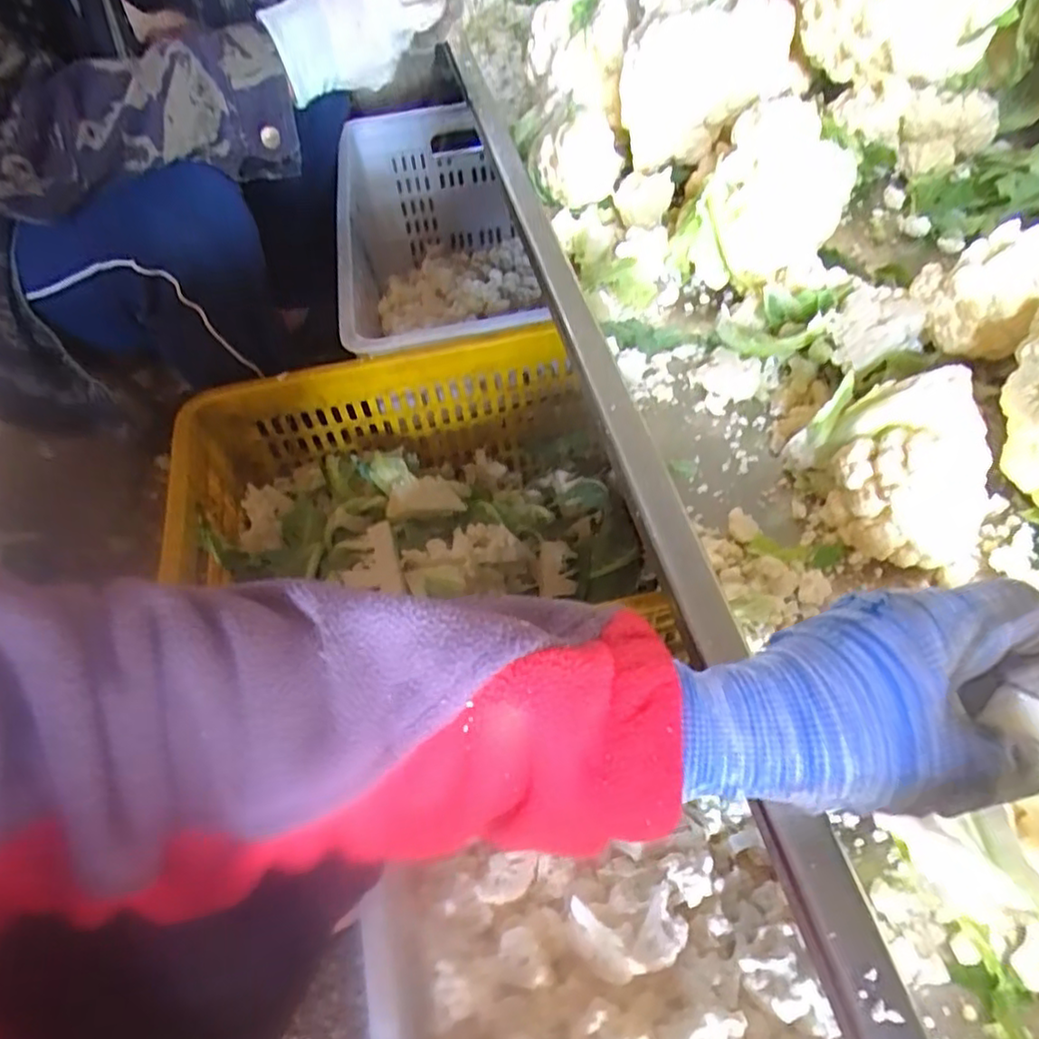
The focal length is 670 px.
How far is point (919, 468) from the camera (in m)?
0.308
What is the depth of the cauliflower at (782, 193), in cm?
45.9
